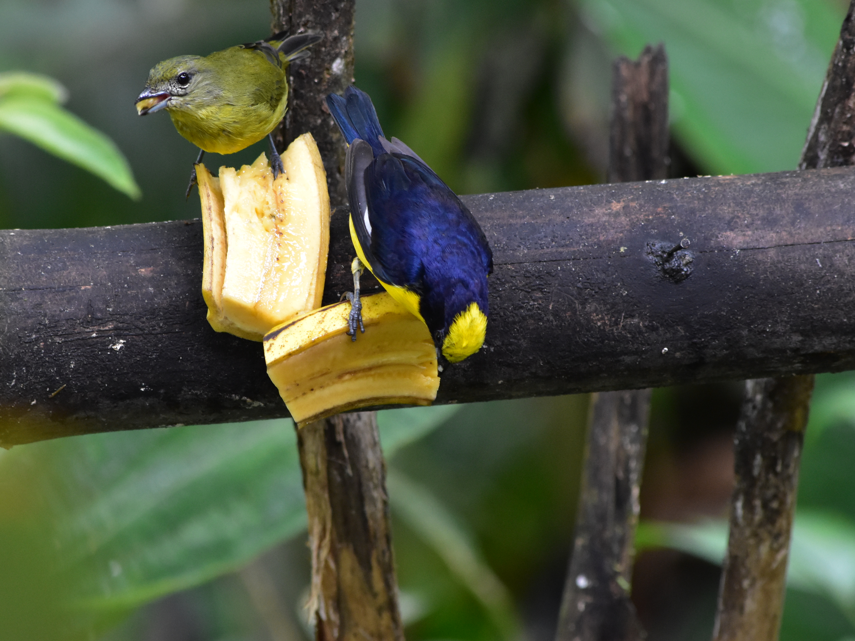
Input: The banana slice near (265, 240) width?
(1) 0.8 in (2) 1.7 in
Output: 2
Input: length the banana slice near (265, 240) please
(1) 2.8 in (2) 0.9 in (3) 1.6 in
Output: 1
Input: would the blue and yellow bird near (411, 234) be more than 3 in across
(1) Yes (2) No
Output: 2
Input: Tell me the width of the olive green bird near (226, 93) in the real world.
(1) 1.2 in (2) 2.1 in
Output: 2
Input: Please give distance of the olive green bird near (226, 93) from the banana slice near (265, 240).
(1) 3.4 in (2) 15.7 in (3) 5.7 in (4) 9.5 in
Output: 1
